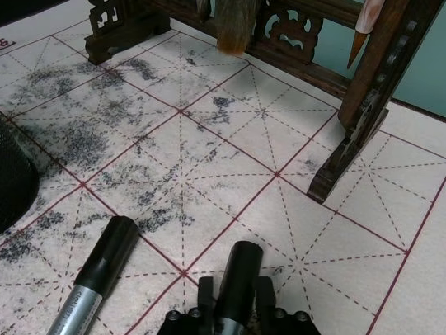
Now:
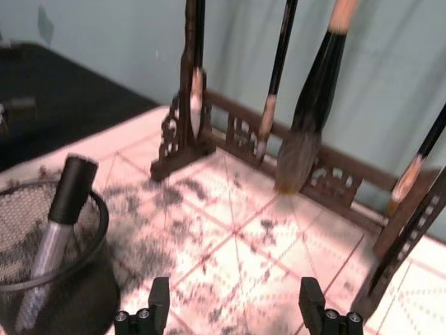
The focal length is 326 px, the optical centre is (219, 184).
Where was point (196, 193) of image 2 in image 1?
[141, 74]
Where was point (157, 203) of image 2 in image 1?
[94, 85]
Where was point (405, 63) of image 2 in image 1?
out of view
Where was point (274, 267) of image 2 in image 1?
[223, 146]
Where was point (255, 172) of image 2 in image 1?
[214, 48]
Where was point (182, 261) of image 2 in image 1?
[114, 143]
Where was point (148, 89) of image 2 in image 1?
out of view
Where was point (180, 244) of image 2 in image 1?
[113, 126]
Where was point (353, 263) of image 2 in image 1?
[319, 140]
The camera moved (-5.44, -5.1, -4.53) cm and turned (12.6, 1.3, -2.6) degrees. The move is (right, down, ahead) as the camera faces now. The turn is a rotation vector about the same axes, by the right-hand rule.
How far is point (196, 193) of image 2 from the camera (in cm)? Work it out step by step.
Match in image 1: (141, 74)
Lens distortion: small
With the camera's turn undone = (141, 74) rotated by (-12.6, -1.3, 2.6) degrees = (140, 146)
Shift in x = 140 - 196 = -56 px
Pixels from centre = 140 - 219 = -79 px
Depth = (focal length * move right - pixels from centre * move ahead) / shift = (326 * (-5.44) - (-79) * (-4.53)) / (-56) = (-1773.44 - 357.87) / (-56) = -2131.31 / (-56) = 38.1 cm
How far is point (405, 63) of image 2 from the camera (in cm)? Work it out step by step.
Match in image 1: out of view, so can't triangulate
Depth: about 30.4 cm
